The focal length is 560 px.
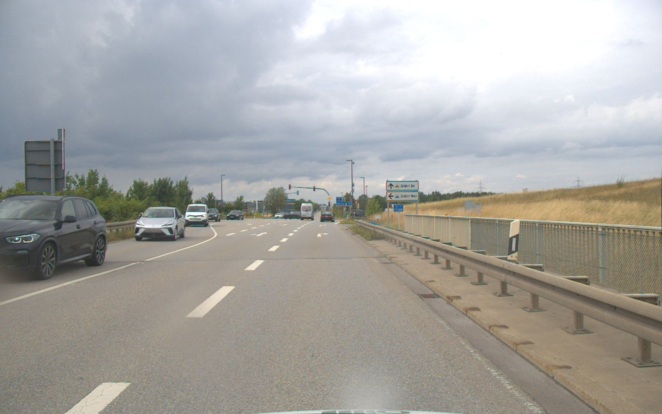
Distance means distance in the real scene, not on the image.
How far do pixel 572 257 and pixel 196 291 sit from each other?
21.4 feet

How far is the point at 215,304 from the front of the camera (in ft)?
29.3

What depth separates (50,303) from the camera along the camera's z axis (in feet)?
29.5

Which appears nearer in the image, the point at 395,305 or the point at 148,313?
the point at 148,313

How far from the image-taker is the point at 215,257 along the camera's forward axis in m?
17.8

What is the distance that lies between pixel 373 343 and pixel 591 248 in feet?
12.5

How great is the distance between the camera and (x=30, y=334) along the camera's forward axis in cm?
673

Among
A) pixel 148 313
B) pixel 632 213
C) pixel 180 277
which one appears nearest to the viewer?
pixel 148 313

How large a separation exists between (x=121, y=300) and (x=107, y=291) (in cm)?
135

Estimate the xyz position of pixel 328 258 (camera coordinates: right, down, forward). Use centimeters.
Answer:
(-24, 167, 1769)

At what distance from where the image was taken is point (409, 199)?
2908 centimetres

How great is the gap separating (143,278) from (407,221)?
14931 millimetres

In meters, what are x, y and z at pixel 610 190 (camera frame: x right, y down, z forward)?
(31.81, -1.45, 64.69)

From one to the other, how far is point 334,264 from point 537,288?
9.30 metres

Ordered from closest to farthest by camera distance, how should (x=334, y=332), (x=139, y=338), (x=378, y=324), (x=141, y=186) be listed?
(x=139, y=338)
(x=334, y=332)
(x=378, y=324)
(x=141, y=186)

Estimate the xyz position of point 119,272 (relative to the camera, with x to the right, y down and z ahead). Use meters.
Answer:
(-5.26, 1.59, 13.48)

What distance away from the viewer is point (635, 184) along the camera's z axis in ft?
223

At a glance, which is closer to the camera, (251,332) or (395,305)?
(251,332)

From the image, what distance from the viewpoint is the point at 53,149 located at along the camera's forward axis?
103ft

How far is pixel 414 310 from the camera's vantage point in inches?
330

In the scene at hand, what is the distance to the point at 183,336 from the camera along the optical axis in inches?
263

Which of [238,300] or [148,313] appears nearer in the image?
[148,313]

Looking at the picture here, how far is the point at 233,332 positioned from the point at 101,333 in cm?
160
